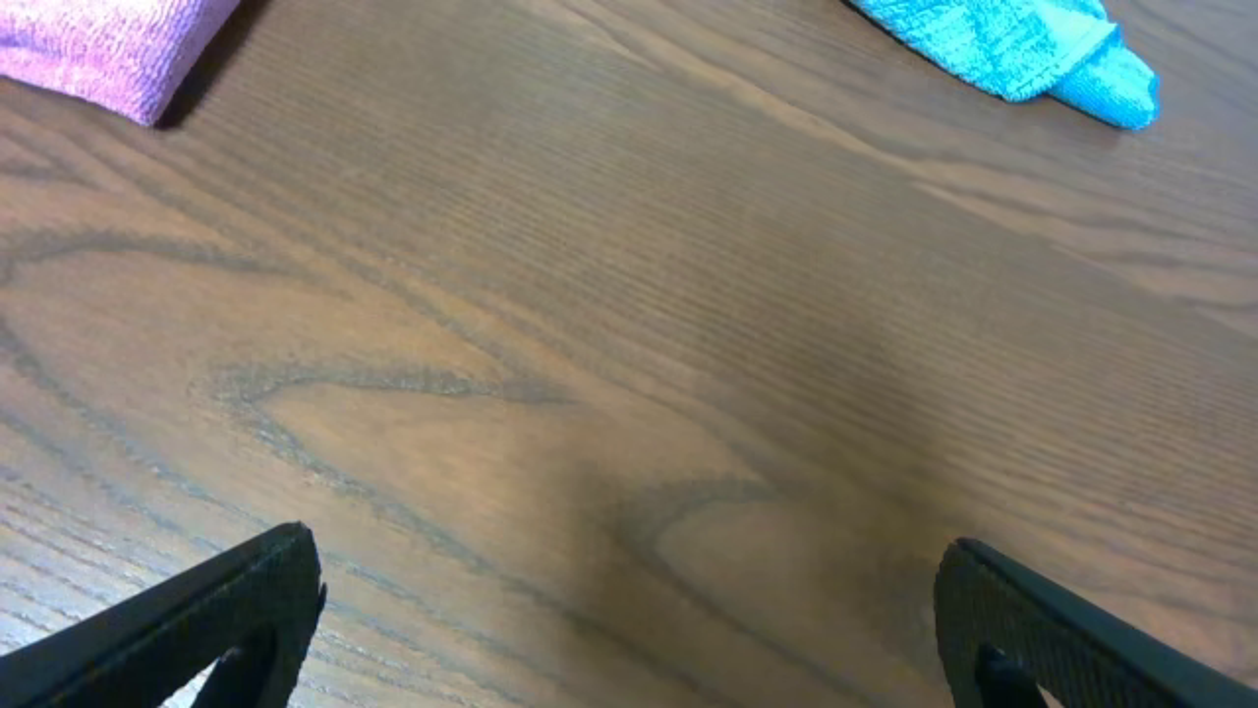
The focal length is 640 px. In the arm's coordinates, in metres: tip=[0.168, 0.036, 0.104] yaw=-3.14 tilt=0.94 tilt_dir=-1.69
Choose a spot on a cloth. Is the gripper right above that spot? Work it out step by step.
Cloth: at (103, 50)
Where the gripper would land: (559, 642)
Gap right in the picture ≈ -0.182 m
Gap up in the picture ≈ 0.191 m
Picture right, in the arm's axes = (cos(yaw), sin(yaw)) = (cos(-3.14), sin(-3.14)) = (-1.000, -0.002)
Picture up, in the arm's axes = (-sin(yaw), cos(yaw)) = (0.002, -1.000)
Move = gap right * picture right + gap up * picture up = -0.182 * (-1.000, -0.002) + 0.191 * (0.002, -1.000) = (0.182, -0.191) m
Target = tip + move = (0.168, 0.036) + (0.182, -0.191) = (0.350, -0.155) m
Distance to move = sqrt(0.182^2 + (-0.191)^2) = 0.264 m
Lined up (within 0.02 m)? 0.264 >= 0.02, so no
